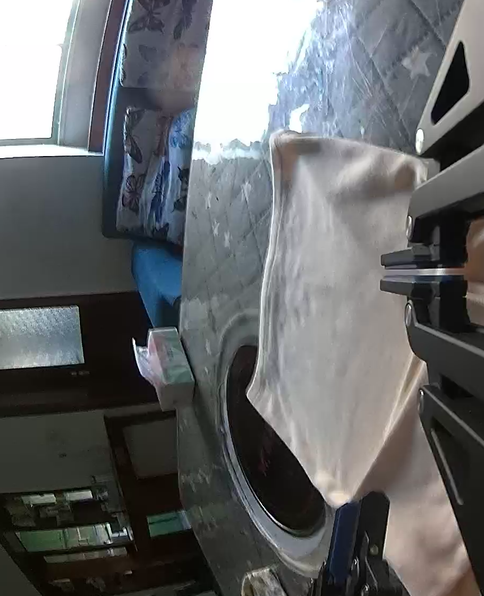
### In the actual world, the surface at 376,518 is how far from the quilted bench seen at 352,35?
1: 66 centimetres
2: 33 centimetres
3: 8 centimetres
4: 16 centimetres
2

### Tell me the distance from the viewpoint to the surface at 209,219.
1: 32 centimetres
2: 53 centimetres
2

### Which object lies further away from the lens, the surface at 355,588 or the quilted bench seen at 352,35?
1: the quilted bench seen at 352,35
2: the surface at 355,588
1

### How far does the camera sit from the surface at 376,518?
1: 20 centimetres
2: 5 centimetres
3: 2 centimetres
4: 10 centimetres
1

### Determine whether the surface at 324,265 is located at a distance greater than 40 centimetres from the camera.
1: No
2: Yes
1

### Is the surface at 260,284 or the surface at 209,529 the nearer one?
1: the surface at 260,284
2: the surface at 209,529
1

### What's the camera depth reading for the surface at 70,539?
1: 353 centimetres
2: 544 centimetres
1

